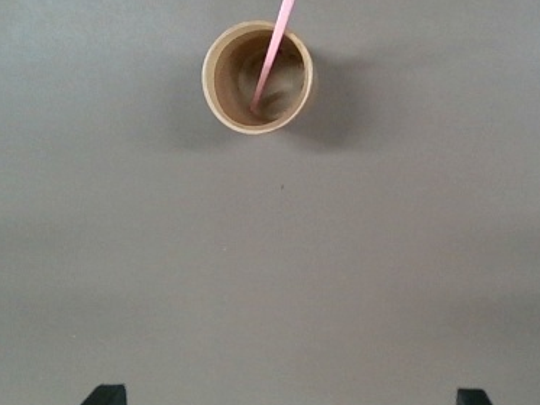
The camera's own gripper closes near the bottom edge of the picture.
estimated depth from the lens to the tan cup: 45.9 cm
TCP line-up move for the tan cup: 6.7 cm to the left / 14.0 cm up
